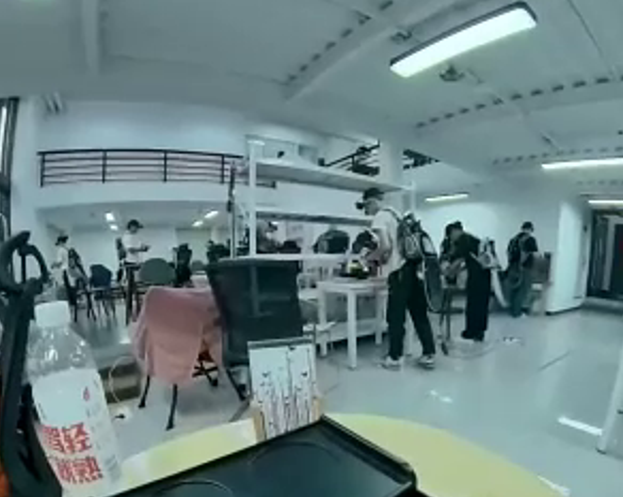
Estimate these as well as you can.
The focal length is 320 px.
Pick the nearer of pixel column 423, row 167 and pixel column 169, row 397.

Pixel column 169, row 397

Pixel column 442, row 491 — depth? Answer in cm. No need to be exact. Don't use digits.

Twenty-seven centimetres

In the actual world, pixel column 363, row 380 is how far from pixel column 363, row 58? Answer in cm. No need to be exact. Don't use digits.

Two hundred ninety-five centimetres

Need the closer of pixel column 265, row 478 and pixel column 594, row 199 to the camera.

Pixel column 265, row 478

